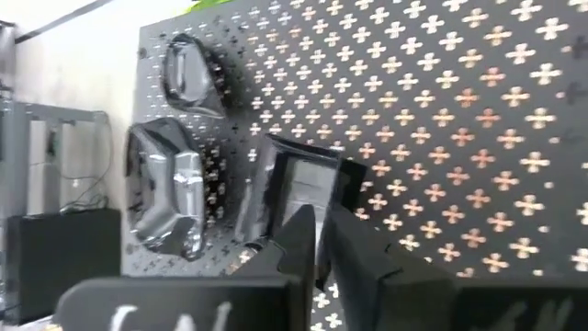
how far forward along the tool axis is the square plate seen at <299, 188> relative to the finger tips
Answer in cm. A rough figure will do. Approx. 5 cm
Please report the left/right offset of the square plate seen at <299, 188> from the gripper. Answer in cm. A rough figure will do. Left by 1 cm
